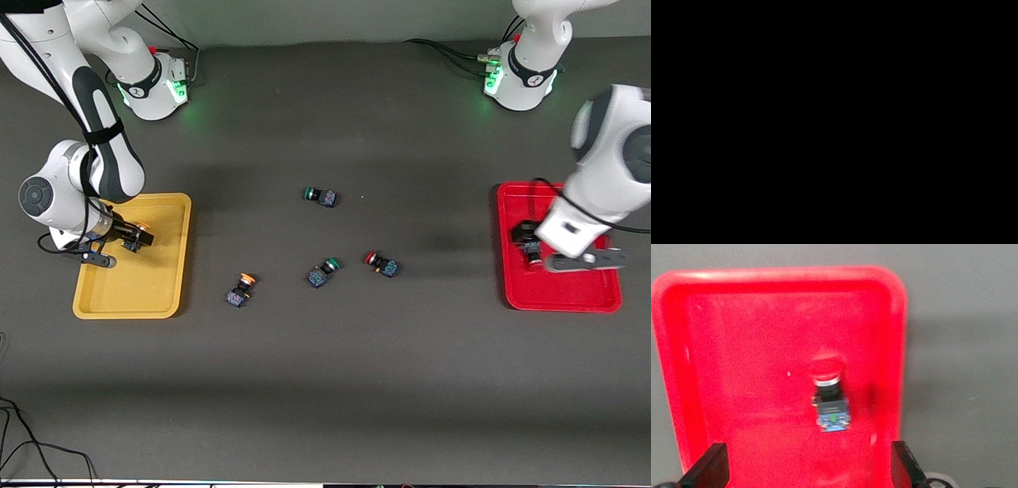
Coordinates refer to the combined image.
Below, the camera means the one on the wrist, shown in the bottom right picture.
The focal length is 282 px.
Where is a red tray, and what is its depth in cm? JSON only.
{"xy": [739, 359], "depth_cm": 33.0}
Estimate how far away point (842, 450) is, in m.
0.360
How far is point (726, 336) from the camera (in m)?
0.323
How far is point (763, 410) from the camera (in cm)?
34.8
